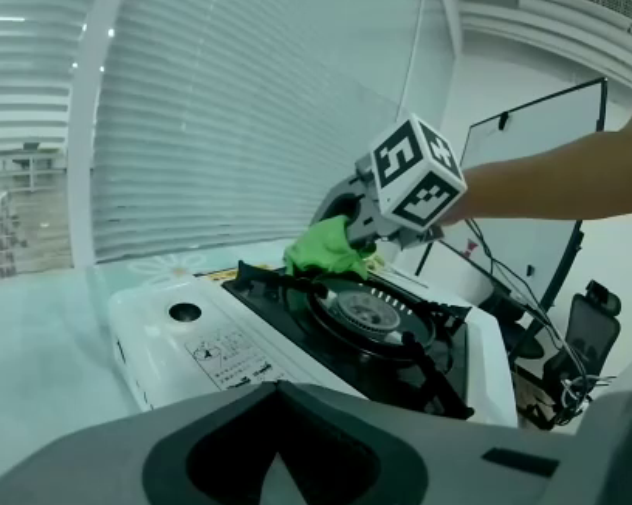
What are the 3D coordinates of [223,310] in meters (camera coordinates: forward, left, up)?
(0.161, 0.068, -0.044)

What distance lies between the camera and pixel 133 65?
227mm

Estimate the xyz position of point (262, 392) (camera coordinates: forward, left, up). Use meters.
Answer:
(0.091, 0.022, -0.062)

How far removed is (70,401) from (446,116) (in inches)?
97.21

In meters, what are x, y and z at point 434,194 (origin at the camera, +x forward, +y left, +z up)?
(0.207, -0.108, 0.053)

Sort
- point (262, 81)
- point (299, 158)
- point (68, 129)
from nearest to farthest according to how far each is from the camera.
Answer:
1. point (68, 129)
2. point (262, 81)
3. point (299, 158)

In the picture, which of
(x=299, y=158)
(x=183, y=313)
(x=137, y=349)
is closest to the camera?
(x=137, y=349)

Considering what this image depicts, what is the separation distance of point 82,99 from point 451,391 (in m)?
0.471

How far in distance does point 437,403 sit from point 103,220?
468 mm

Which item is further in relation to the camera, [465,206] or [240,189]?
[240,189]

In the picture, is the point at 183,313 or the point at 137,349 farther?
the point at 183,313

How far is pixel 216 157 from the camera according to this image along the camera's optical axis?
0.411m

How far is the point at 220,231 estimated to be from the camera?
1.608 ft

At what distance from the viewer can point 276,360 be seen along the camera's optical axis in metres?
0.133

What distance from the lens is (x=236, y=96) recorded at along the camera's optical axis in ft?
1.276

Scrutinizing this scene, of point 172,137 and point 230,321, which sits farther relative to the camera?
point 172,137

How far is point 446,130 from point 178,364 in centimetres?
234.0

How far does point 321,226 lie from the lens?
11.60 inches

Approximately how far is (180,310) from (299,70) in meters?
0.585

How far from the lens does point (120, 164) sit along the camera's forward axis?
0.893 feet

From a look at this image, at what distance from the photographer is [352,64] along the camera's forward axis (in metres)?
0.614

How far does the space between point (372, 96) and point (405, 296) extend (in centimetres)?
79.1

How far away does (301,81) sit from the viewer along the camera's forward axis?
0.499 metres
